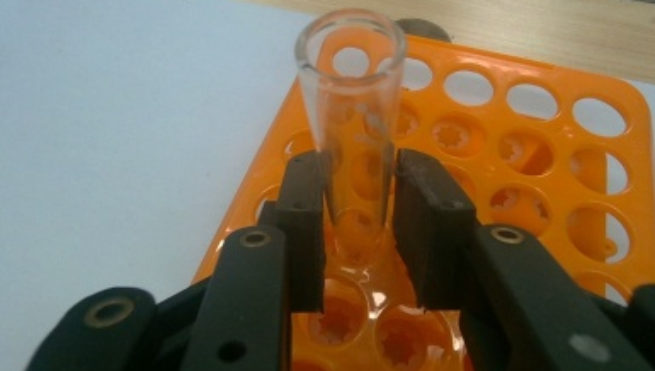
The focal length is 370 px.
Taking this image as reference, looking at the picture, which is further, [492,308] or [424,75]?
[424,75]

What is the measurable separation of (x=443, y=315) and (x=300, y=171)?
2.12 inches

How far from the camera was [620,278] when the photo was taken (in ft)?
0.327

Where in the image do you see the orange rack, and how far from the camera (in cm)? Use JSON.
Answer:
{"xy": [560, 193], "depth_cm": 11.3}

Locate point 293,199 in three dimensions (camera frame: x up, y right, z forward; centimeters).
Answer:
(-0.3, -0.7, 7.8)

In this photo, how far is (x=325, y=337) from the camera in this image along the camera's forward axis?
0.331ft

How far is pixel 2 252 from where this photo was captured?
16.6 centimetres

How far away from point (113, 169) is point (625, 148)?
214mm

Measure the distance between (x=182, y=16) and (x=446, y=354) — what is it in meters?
0.241

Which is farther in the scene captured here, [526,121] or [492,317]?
[526,121]

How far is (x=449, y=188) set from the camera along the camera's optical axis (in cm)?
8.0

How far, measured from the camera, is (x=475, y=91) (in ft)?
0.453

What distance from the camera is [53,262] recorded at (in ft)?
0.533

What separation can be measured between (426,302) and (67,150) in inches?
7.69

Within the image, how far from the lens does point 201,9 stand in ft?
0.782

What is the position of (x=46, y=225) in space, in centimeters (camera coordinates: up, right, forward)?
(-1.8, -12.9, 17.1)

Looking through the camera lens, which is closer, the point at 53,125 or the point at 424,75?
the point at 424,75

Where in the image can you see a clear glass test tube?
(353, 109)

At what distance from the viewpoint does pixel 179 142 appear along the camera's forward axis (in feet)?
0.623
